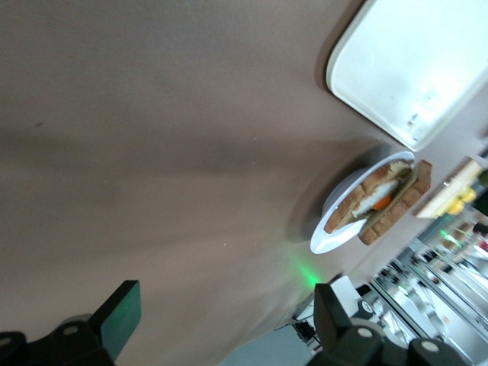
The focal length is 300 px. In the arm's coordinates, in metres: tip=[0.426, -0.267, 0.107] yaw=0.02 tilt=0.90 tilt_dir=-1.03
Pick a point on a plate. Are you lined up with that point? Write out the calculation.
Plate: at (326, 240)
Spot straight below the gripper: (152, 175)
Gap right in the picture ≈ 0.226 m
Gap up in the picture ≈ -0.268 m
Picture right, in the arm's axes = (cos(yaw), sin(yaw)) = (cos(0.02), sin(0.02)) = (1.000, 0.020)
Picture up, in the arm's axes = (-sin(yaw), cos(yaw)) = (-0.020, 1.000)
Move = gap right × picture right + gap up × picture up = 0.226 × (1.000, 0.020) + (-0.268) × (-0.020, 1.000) = (0.231, -0.263) m
Goal = tip + move = (0.426, -0.267) + (0.231, -0.263) = (0.657, -0.530) m
Distance to move = √(0.231² + (-0.263)²) = 0.350 m
Lined up (within 0.02 m)? 0.350 ≥ 0.02, so no
